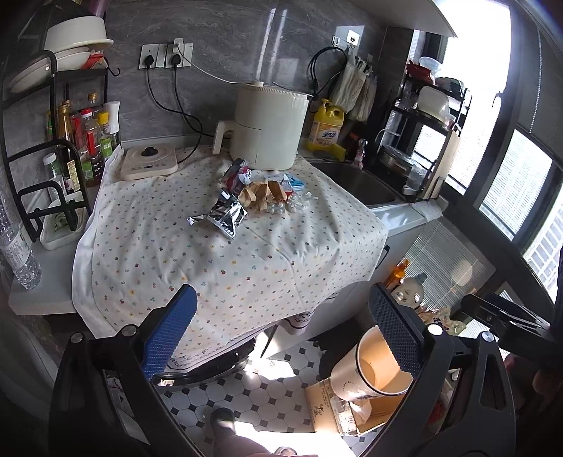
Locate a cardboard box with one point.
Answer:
(327, 404)

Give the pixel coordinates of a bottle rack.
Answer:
[70, 147]

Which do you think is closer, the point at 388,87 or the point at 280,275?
the point at 280,275

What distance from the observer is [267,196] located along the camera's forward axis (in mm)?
477

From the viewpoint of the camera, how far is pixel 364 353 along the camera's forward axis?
2.193 feet

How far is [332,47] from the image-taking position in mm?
677

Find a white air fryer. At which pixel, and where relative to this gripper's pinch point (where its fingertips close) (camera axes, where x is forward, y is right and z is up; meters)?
[267, 126], offset (0.434, -0.036, 0.312)

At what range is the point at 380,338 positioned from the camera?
0.608 metres

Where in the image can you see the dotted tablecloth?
(176, 245)

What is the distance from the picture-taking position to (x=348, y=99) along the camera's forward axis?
0.806 metres

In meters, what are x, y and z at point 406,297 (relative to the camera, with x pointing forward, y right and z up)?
(0.959, 0.662, -0.382)

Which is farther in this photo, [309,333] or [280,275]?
[309,333]

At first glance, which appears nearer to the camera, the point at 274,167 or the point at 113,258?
the point at 113,258

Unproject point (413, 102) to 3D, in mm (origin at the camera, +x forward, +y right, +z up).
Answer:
(695, 574, 528)

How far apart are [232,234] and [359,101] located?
0.863 m

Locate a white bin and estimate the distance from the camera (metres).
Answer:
(355, 380), 0.458 metres

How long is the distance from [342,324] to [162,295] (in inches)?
48.88

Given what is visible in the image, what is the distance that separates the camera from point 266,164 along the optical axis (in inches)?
25.33

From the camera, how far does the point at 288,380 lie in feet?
3.147

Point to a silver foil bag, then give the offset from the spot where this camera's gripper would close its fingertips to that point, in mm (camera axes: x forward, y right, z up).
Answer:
(225,216), offset (263, -102, 51)

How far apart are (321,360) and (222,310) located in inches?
40.30

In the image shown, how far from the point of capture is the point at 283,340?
87.4 cm

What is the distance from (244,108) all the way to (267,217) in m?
0.334
